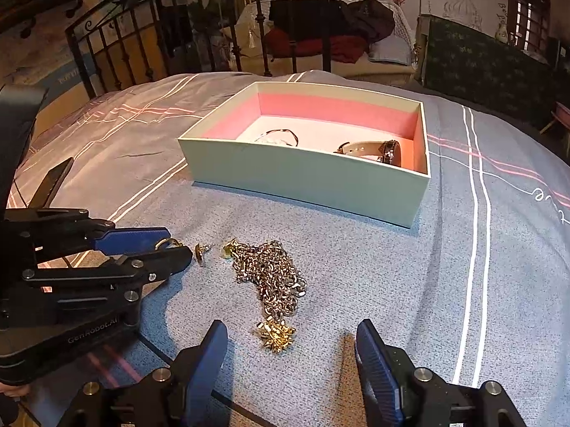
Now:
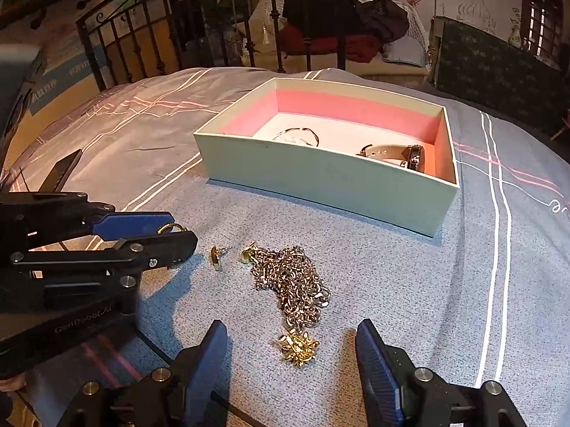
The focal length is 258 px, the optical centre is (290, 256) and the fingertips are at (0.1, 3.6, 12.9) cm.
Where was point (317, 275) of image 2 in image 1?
[293, 266]
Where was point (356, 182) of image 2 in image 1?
[334, 179]
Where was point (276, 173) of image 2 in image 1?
[256, 174]
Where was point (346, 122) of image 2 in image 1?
[327, 122]
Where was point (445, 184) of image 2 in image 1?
[418, 176]
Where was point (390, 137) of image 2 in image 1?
[370, 134]
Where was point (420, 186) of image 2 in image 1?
[395, 179]
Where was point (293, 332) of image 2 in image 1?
[271, 319]
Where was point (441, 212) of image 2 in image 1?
[415, 203]
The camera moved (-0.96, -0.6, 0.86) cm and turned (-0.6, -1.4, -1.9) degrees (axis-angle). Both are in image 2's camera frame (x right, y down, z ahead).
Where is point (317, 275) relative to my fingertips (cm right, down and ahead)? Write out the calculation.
In image 1: (293, 266)
Lens distortion: small
With the camera's turn undone = (293, 266) rotated by (0.6, 1.4, 1.9) degrees = (299, 263)
Parallax in x = 299 - 317 = -18 px
Pixels from centre = 299 - 290 = 9 px
Depth = (focal length · move right - pixels from centre · move ahead) / parallax = (258 · (-0.96) - 9 · 0.86) / (-18) = (-247.68 - 7.74) / (-18) = -255.42 / (-18) = 14.2 cm
Right of the camera = (x - centre x) · depth / focal length = (317 - 290) · 14.2 / 258 = 1.5 cm
Down from the camera = (y - centre y) · depth / focal length = (275 - 256) · 14.2 / 258 = 1.0 cm
Offset = (right, down, depth) - fingertips = (1.5, 1.0, 14.2) - (0.1, 3.6, 12.9) = (1.4, -2.6, 1.3) cm
Between the fingers? no
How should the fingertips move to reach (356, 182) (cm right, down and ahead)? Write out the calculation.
In image 1: (334, 179)
Lens distortion: too large to triangulate
Depth ≈ 16.2 cm
Right of the camera ≈ 4.4 cm
Down from the camera ≈ -4.9 cm
Offset = (right, down, depth) - fingertips = (4.4, -4.9, 16.2) - (0.1, 3.6, 12.9) = (4.3, -8.5, 3.3) cm
Between the fingers? no
